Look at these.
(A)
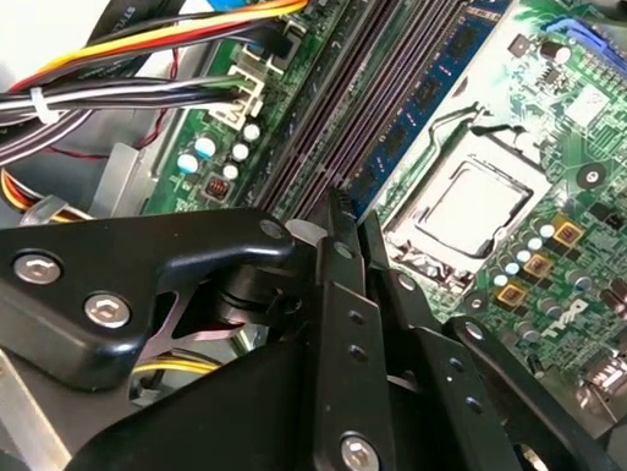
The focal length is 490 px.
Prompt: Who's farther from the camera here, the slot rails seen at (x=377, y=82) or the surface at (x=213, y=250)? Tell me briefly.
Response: The slot rails seen at (x=377, y=82).

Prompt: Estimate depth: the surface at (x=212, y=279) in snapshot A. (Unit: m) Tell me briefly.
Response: About 0.110 metres.

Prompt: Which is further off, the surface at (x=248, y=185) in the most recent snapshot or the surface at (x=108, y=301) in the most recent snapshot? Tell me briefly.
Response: The surface at (x=248, y=185) in the most recent snapshot is the farther one.

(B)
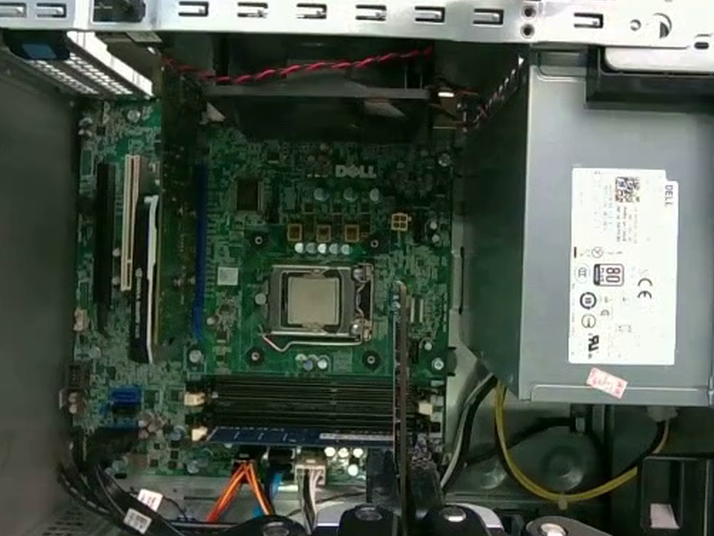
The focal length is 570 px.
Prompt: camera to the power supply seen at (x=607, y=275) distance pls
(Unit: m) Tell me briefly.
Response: It's roughly 0.223 metres from the lens.

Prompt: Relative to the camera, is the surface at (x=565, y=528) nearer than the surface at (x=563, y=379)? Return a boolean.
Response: true

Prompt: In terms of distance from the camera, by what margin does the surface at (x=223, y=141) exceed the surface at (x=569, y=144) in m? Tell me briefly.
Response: About 0.145 metres further away.

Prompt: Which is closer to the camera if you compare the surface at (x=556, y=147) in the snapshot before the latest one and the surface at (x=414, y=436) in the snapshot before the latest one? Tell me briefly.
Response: Pretty sure it's the surface at (x=414, y=436) in the snapshot before the latest one.

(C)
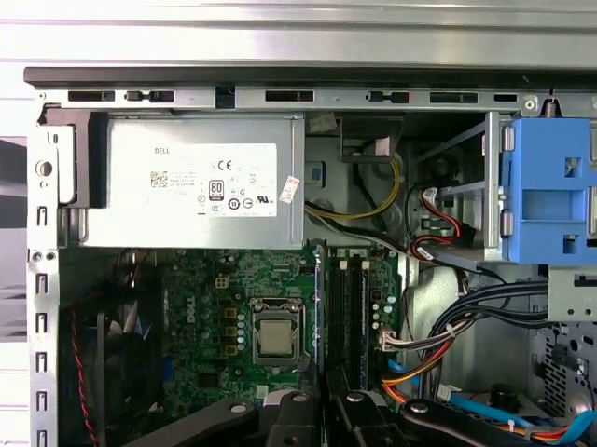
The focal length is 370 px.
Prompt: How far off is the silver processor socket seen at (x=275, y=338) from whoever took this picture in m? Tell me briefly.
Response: It's about 0.356 metres away.

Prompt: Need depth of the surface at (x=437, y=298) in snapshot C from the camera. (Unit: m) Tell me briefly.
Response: 0.374 metres, roughly.

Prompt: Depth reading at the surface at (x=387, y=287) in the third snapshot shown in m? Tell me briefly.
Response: I'd estimate 0.359 metres.

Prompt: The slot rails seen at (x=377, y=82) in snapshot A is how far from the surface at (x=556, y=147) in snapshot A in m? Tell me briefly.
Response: I'd say 0.080 metres.

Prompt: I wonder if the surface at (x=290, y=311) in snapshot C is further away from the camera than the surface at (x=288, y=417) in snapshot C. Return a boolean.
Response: true

